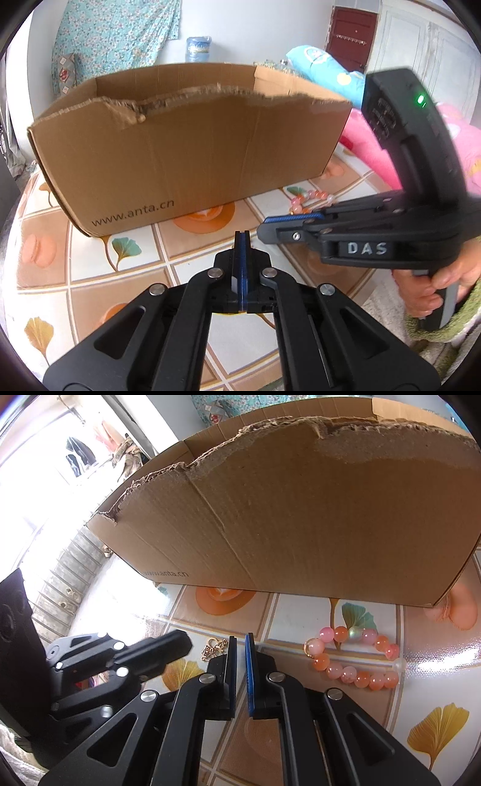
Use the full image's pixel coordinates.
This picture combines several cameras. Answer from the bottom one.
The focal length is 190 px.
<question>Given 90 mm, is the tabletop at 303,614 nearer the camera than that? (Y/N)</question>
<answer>N</answer>
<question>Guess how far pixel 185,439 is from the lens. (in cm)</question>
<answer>It's about 23.0 cm away.</answer>
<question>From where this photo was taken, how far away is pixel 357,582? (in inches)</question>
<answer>Depth: 3.7 in.</answer>
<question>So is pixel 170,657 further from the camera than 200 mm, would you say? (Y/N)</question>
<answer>N</answer>
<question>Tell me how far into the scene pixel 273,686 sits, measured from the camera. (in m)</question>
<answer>Looks like 0.073 m.</answer>
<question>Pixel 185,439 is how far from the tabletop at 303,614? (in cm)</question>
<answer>The distance is about 31.6 cm.</answer>
